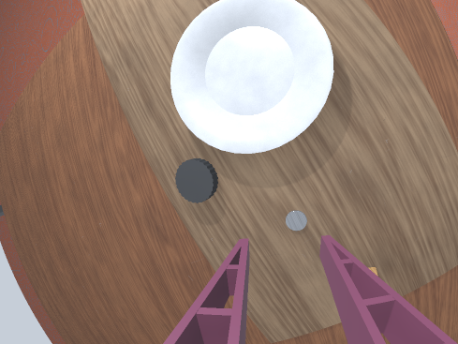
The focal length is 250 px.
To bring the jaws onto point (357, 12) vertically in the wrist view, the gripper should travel 6.3 inches up.
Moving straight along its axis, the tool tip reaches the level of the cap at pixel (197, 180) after 5.5 inches.
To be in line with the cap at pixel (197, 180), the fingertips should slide 3.0 inches left.
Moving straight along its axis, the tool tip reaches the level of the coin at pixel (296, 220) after 4.7 inches.
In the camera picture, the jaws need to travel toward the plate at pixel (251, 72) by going up.
